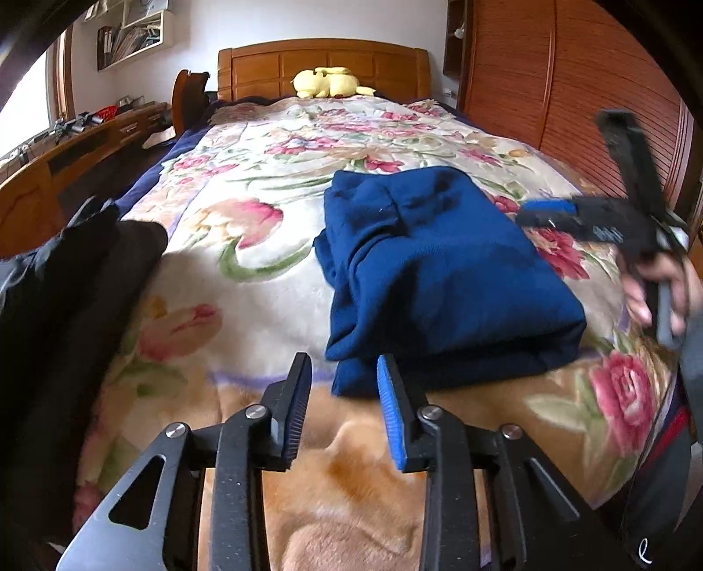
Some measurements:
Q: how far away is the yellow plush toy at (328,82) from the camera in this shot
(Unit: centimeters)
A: 113.6cm.
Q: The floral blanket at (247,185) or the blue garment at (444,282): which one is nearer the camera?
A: The blue garment.
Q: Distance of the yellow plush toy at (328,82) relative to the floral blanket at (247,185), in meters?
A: 1.204m.
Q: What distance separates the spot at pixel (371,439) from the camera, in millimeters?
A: 136mm.
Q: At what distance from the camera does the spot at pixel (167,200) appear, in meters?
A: 0.403m.
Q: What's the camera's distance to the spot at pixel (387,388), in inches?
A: 3.6in.
